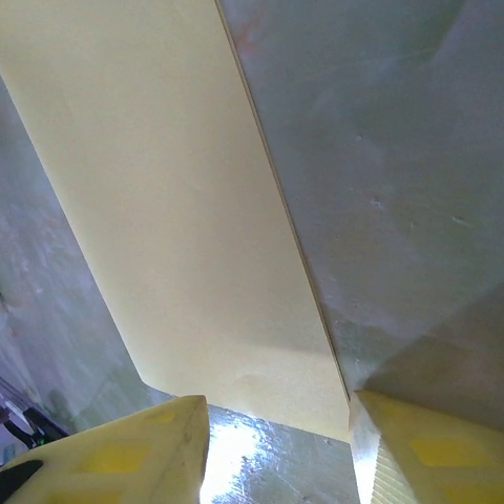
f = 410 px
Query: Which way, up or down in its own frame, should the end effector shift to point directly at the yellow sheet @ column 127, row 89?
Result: up
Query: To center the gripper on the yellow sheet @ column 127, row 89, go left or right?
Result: left
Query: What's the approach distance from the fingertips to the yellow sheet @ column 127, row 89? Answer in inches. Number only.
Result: 1.3
